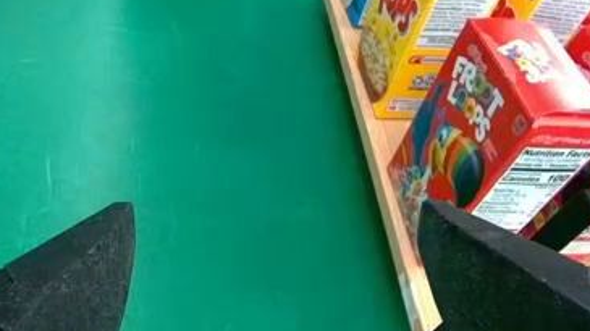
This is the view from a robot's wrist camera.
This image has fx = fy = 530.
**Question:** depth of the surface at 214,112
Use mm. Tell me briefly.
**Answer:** About 402 millimetres.

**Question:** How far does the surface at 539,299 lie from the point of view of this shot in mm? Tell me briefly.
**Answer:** The surface at 539,299 sits about 76 millimetres away.

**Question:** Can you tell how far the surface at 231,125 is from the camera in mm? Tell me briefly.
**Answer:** That's 399 millimetres.

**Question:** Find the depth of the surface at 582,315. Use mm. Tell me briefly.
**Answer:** Approximately 69 millimetres.

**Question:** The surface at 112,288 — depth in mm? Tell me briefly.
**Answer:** 89 millimetres, roughly.

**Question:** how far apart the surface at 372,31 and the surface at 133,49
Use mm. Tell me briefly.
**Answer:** 198 millimetres or so.

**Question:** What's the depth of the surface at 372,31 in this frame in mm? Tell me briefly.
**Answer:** 375 millimetres.

